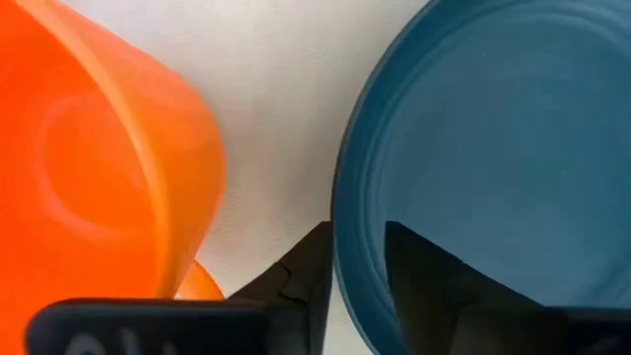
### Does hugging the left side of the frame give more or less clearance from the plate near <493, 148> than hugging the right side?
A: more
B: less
A

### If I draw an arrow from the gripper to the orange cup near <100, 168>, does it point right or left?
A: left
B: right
A

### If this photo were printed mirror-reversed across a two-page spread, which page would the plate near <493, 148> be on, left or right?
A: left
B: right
A

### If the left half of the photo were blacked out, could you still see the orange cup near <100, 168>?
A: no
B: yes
A

